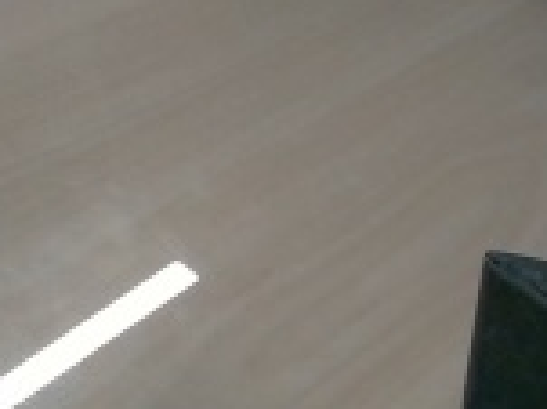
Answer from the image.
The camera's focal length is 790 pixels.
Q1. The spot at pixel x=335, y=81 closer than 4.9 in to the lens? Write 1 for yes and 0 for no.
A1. 0

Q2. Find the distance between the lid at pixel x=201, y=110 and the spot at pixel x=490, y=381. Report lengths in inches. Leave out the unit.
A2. 5.7

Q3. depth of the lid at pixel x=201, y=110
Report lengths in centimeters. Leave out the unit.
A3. 22.5

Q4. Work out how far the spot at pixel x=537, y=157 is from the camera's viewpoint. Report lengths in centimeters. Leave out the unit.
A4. 27.4

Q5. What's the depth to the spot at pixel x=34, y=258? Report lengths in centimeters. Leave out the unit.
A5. 17.2

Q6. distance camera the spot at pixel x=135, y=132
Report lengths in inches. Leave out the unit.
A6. 8.3

